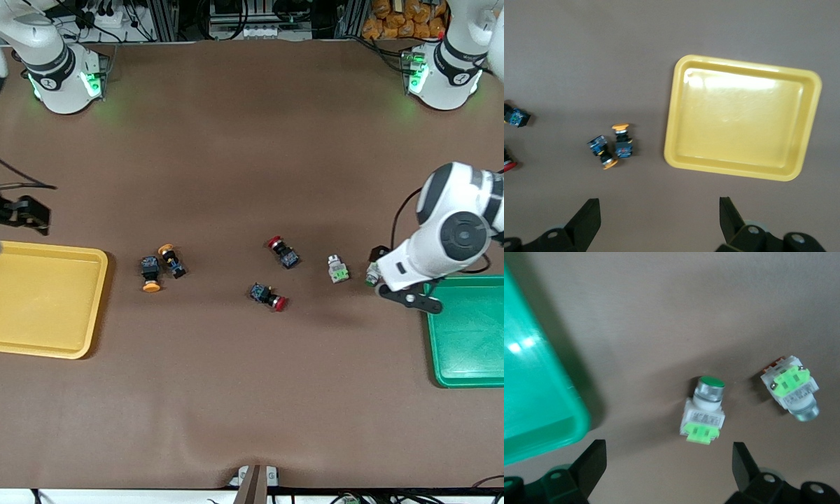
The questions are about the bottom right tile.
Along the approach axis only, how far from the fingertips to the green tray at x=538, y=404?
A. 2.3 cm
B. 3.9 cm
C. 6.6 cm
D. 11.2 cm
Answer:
C
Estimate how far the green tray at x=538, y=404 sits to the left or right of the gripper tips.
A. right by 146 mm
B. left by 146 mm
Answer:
B
